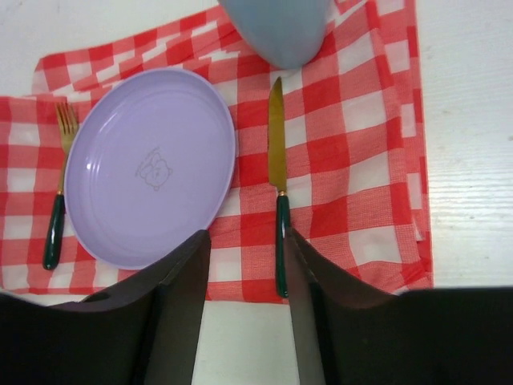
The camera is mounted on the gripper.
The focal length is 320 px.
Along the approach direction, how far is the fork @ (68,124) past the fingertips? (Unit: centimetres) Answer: 22.4 cm.
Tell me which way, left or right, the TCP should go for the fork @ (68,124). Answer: Going by the photo, left.
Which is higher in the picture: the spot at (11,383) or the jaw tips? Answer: In the picture, the jaw tips appear higher than the spot at (11,383).
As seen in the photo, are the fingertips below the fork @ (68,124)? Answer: Yes.
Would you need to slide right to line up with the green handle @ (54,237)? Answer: No.
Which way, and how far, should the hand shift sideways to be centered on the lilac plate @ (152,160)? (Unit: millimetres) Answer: Roughly 102 mm left for the lilac plate @ (152,160).
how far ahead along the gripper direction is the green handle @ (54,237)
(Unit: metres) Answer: About 0.103 m along the axis.
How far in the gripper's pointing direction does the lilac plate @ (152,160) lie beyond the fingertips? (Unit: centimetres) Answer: That'd be 15.5 cm.
